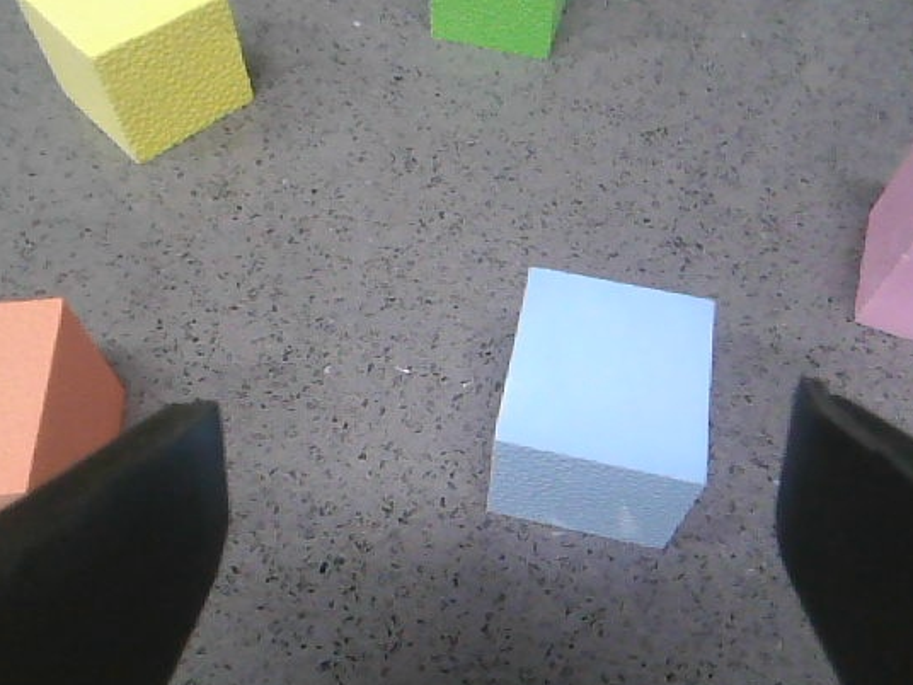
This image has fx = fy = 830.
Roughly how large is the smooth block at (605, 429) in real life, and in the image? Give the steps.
Actual span: about 8.2 cm
Opposite edges: (586, 530), (633, 284)
Apparent span = sqrt((633 - 586)^2 + (530 - 284)^2) = 250 px
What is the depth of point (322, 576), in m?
0.268
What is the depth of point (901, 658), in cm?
7.9
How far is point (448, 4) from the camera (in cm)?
40.2
